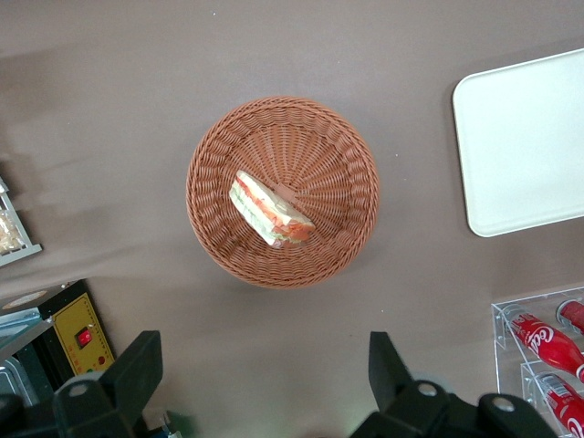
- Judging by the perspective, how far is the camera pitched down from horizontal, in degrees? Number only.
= 79
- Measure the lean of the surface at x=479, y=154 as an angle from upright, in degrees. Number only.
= 90
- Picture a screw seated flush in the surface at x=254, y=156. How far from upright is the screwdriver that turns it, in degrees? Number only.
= 1
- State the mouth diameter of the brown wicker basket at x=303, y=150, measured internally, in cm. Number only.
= 27.4
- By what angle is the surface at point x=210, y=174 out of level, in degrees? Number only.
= 52
